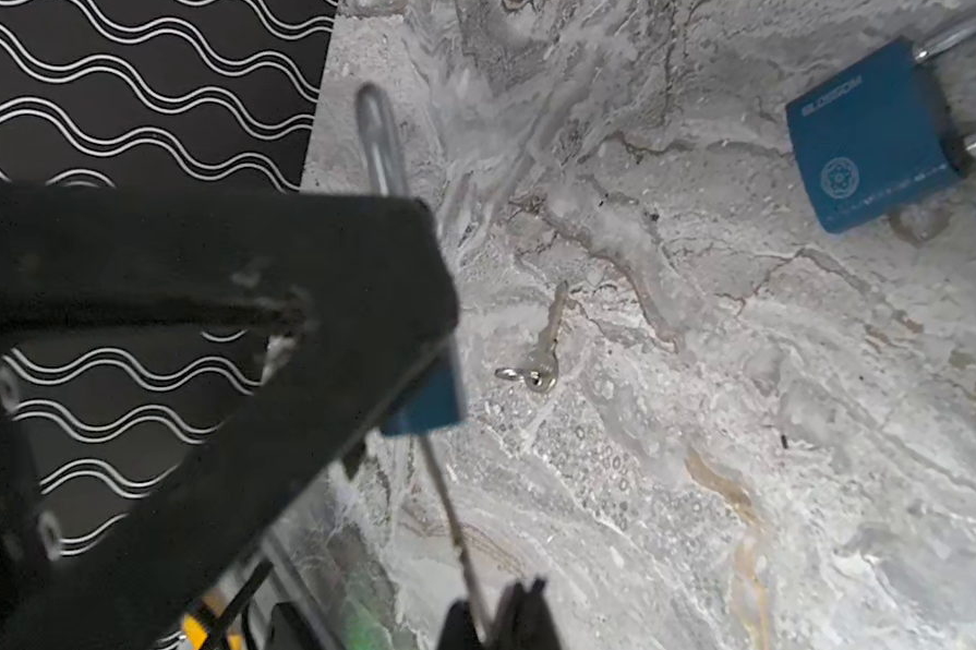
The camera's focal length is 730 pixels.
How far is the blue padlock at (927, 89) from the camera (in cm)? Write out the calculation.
Real span ≈ 3.5 cm
Opposite edges: (906, 39), (964, 174)
Span in the image = √((964 - 906)² + (174 - 39)²) = 147 px
Depth = focal length · real span / span in the image = 730 · 3.5 / 147 = 17.4 cm
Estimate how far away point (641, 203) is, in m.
0.266
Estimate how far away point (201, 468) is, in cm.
6.9
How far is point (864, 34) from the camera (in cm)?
20.7
